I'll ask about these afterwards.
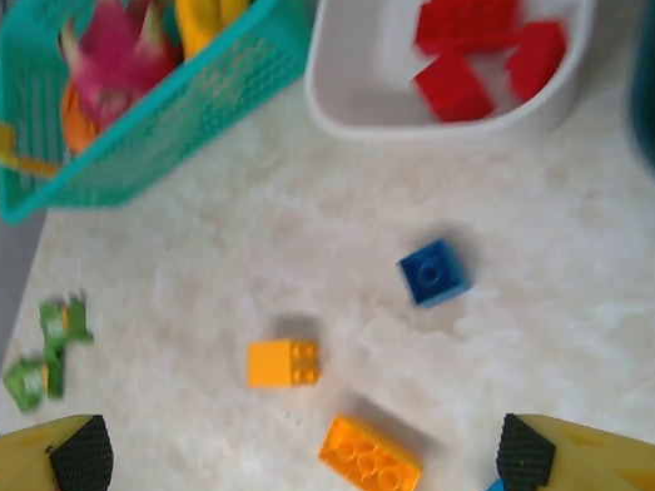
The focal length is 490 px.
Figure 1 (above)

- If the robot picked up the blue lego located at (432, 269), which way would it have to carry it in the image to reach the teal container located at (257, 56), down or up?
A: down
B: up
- B
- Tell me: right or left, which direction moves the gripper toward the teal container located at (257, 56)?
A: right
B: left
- B
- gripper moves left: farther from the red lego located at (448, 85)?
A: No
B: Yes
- B
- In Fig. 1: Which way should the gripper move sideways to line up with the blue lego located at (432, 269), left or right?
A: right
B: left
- A
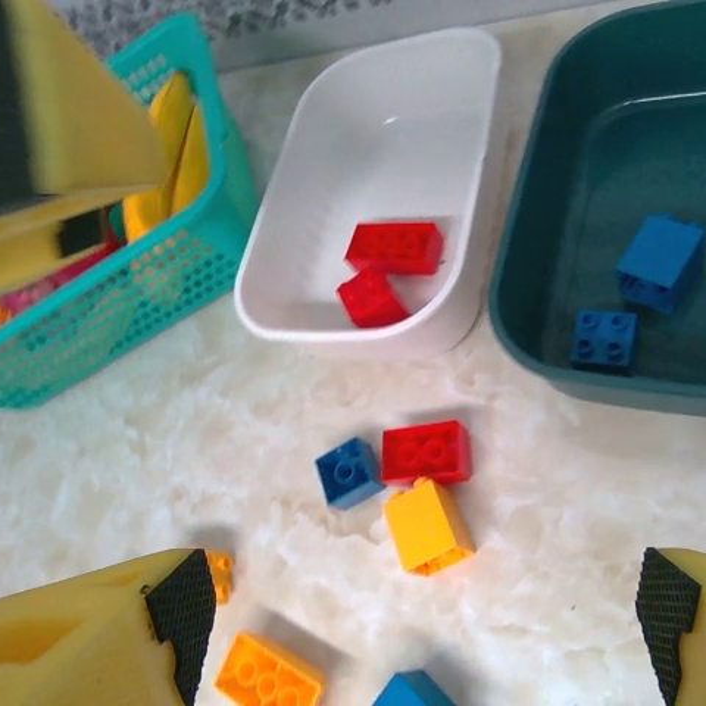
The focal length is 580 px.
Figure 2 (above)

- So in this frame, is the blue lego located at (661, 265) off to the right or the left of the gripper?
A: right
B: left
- A
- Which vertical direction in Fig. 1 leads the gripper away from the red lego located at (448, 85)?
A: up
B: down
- B
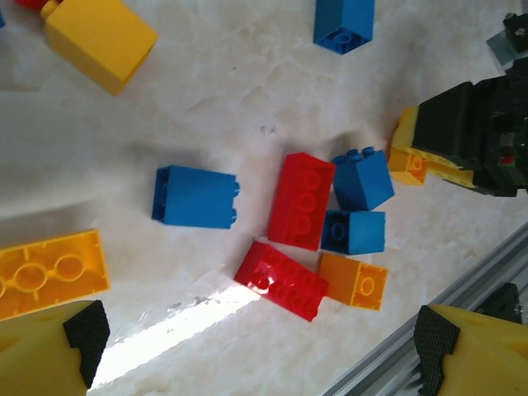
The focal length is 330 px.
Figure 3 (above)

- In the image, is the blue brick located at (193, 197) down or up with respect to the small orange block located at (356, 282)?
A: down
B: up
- B
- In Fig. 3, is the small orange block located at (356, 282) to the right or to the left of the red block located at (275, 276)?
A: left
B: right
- B
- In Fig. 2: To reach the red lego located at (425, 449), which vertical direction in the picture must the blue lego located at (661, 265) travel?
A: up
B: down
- B
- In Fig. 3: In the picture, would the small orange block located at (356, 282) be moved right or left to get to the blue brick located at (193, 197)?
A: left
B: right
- A
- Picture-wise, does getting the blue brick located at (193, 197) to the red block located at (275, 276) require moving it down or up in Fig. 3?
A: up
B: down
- B
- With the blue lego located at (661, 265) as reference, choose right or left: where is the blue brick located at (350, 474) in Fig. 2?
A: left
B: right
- A
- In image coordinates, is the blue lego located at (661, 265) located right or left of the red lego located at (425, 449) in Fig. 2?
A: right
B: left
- A
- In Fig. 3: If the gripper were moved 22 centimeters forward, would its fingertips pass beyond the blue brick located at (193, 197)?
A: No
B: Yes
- B
